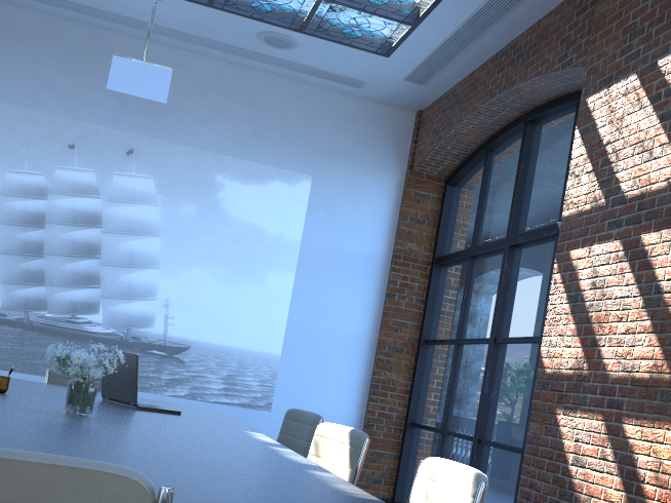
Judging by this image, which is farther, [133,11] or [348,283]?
[348,283]

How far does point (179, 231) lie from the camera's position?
8.77 metres

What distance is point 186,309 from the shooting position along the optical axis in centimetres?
871

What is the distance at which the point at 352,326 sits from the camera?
9061 mm

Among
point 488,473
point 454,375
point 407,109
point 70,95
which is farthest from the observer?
point 407,109

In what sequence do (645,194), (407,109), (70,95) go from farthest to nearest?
(407,109), (70,95), (645,194)

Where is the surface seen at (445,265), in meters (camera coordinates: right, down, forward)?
(1.10, 0.14, 9.05)

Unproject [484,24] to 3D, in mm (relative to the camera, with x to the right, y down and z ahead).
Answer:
(1141, -1722, 7056)

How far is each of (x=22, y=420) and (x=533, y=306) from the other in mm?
4583

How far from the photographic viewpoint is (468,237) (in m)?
8.59

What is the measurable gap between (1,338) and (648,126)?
598 cm

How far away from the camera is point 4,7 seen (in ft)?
28.3

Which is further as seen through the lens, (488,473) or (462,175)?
(462,175)

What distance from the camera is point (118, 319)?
8.55 m

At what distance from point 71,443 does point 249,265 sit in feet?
20.7

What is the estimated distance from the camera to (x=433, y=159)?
8.97 meters

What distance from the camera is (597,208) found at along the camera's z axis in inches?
205

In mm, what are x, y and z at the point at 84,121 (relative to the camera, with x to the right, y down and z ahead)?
(-2295, -1177, 8680)

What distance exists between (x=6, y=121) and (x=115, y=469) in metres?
7.73

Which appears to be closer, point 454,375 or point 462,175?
point 454,375

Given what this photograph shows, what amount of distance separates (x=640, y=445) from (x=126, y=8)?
5.93 m

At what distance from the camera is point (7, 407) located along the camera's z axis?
3545mm

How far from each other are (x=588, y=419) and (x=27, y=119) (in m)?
5.98
